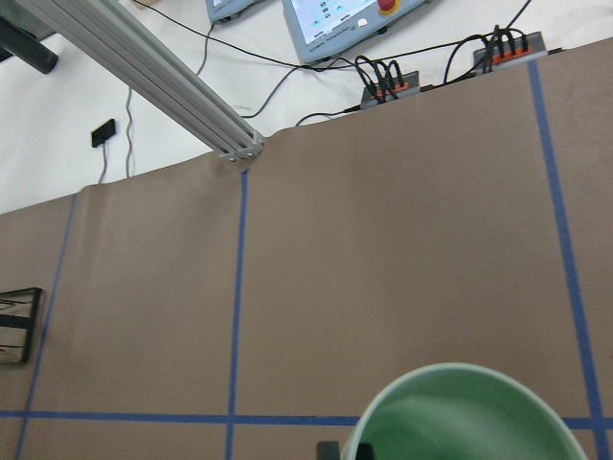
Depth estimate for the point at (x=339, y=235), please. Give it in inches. 22.4
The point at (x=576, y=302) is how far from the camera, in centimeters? 43.0
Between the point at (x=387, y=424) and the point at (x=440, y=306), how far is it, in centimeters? 30.4
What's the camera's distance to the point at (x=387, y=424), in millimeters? 202
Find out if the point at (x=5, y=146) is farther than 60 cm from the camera Yes
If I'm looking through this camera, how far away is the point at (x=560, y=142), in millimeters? 485
